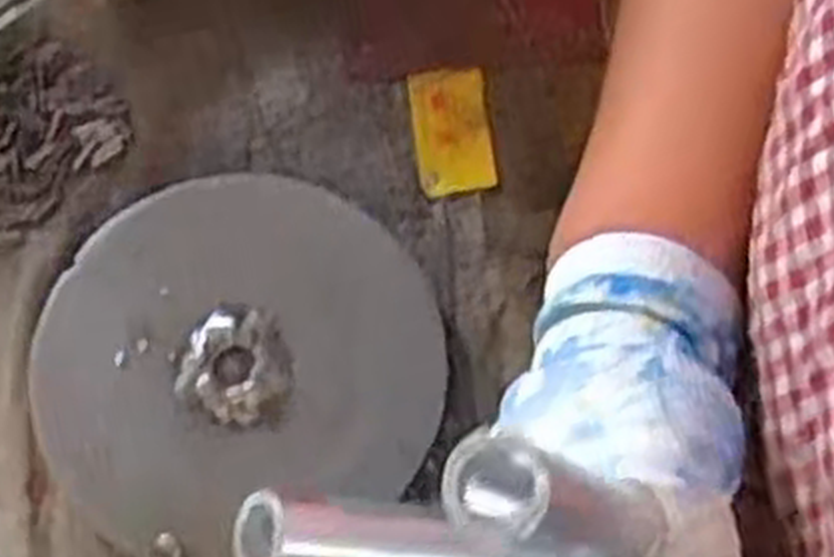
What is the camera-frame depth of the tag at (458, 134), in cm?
42.2
